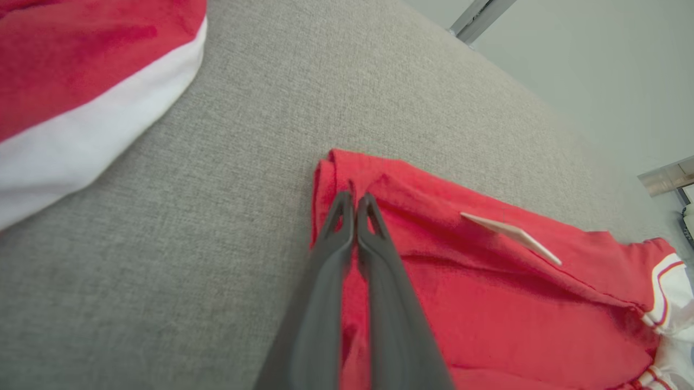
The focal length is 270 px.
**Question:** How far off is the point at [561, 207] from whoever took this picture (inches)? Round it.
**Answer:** roughly 10 in

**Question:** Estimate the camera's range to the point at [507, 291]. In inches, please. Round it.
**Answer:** roughly 6 in

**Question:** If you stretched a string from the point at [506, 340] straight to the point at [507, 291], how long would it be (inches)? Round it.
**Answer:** roughly 1 in

